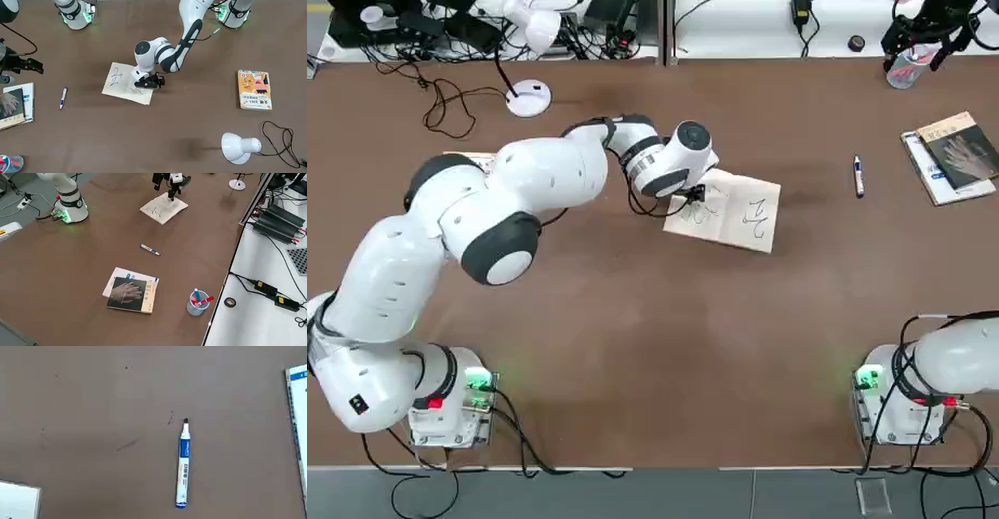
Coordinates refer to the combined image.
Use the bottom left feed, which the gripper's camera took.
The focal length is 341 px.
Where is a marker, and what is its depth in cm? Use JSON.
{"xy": [183, 464], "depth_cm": 51.2}
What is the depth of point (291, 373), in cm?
48.2
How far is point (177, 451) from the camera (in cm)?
52.0
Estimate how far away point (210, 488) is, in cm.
53.2
